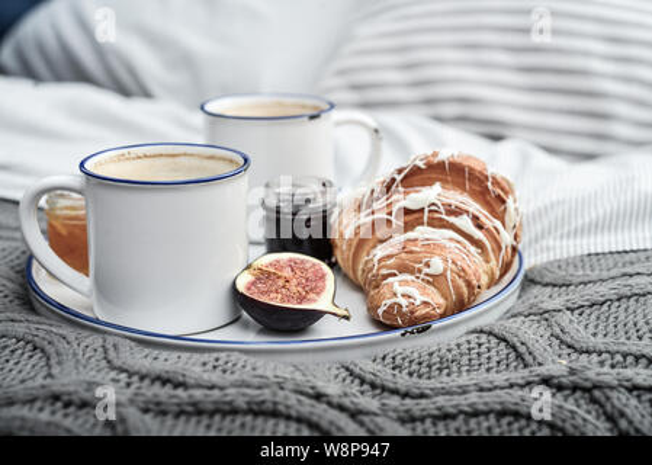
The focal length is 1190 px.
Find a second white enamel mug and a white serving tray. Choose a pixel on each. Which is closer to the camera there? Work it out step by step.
Second white enamel mug: at (288, 135), depth ≈ 72.3 cm
White serving tray: at (301, 342), depth ≈ 58.9 cm
Compare the depths: 58.9 < 72.3
Answer: white serving tray
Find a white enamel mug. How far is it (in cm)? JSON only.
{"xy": [154, 240], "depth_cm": 58.9}
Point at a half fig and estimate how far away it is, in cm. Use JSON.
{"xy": [288, 291], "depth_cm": 62.4}
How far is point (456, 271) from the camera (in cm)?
62.2
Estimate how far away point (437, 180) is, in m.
0.656
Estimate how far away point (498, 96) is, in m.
0.940
